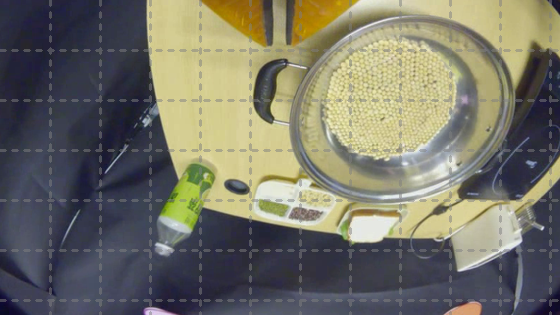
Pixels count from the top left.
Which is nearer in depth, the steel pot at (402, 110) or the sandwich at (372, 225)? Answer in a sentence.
Of the sandwich at (372, 225) and the steel pot at (402, 110), the one nearer the lens is the steel pot.

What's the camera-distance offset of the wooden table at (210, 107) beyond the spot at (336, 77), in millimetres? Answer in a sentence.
How much farther the wooden table at (210, 107) is than the spot at (336, 77) from the camera: 91 mm.

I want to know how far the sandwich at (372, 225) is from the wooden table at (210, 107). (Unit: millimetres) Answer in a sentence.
A straight line from the sandwich at (372, 225) to the wooden table at (210, 107) would be 420 mm long.

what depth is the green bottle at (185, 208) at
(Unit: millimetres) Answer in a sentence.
The distance from the camera to the green bottle at (185, 208) is 334 mm.

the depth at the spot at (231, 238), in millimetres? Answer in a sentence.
The depth of the spot at (231, 238) is 635 mm.

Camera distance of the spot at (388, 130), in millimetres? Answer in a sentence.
The spot at (388, 130) appears at a camera distance of 261 mm.

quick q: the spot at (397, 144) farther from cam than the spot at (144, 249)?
no

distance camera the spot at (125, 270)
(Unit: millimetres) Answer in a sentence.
The picture puts the spot at (125, 270) at a depth of 468 mm.

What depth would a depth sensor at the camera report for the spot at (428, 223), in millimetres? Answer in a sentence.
The picture puts the spot at (428, 223) at a depth of 498 mm.

